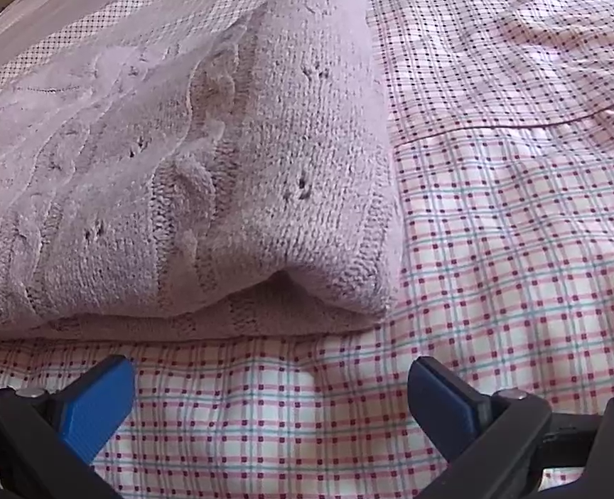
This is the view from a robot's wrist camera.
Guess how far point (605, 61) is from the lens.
roughly 24.0 centimeters
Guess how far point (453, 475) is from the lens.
roughly 6.7 centimeters
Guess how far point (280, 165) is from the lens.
roughly 16.6 centimeters
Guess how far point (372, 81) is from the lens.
roughly 19.8 centimeters
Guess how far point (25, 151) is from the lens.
roughly 23.2 centimeters
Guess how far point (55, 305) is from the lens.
roughly 17.7 centimeters
